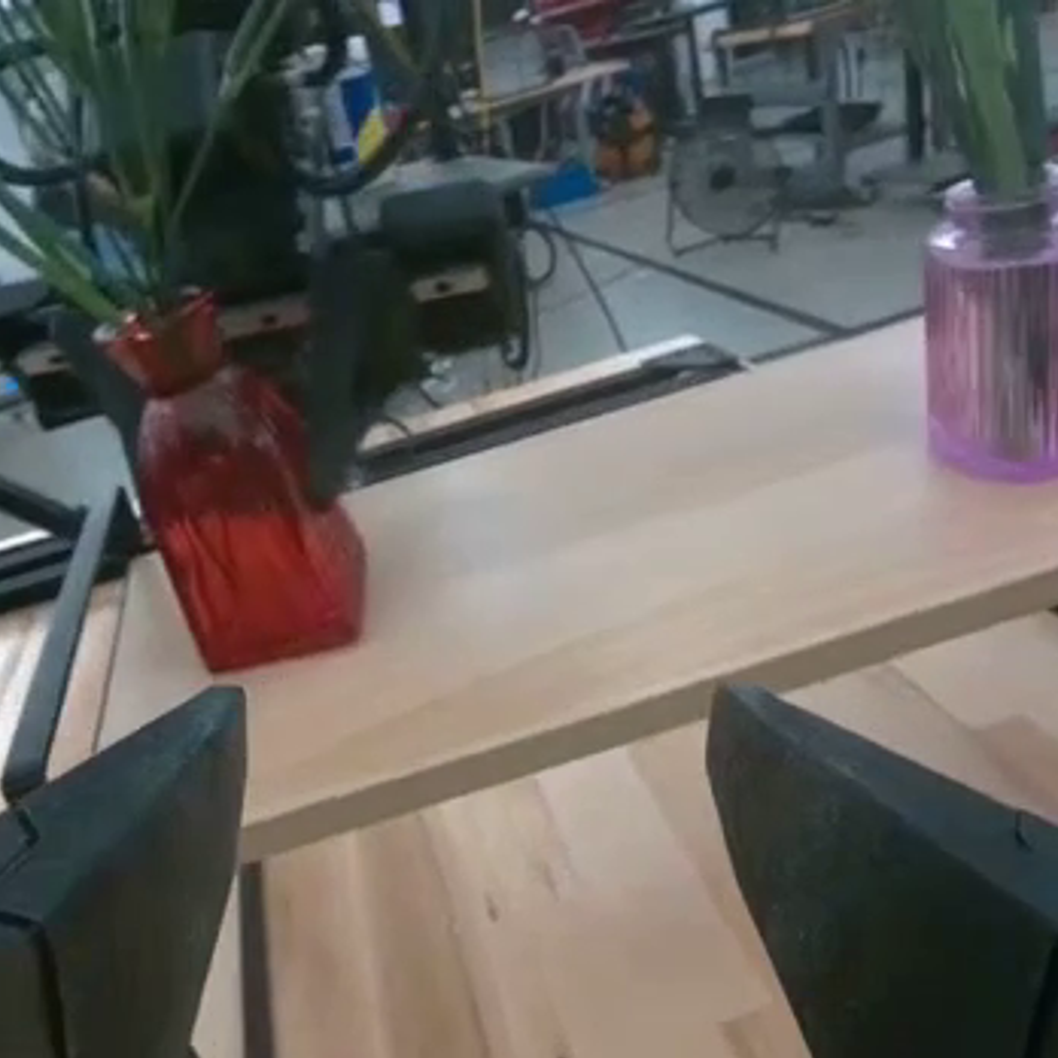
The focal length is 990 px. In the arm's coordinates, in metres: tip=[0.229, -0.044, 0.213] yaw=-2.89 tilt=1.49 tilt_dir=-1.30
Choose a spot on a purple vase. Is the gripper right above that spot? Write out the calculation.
Purple vase: pixel (1013, 329)
Where the gripper would land: below the image
Offset right in the image: about 0.163 m
Offset up in the image: about 0.185 m
Image right, in the arm's axes = (cos(yaw), sin(yaw)) = (cos(-2.89), sin(-2.89)) = (-0.969, -0.249)
Image up, in the arm's axes = (-sin(yaw), cos(yaw)) = (0.249, -0.969)
Move = offset right * image right + offset up * image up = 0.163 * (-0.969, -0.249) + 0.185 * (0.249, -0.969) = (-0.112, -0.220) m
New position = tip + move = (0.229, -0.044) + (-0.112, -0.220) = (0.117, -0.264) m
Length of the move = sqrt((-0.112)^2 + (-0.220)^2) = 0.247 m
Lined up (within 0.02 m)? 0.247 >= 0.02, so no
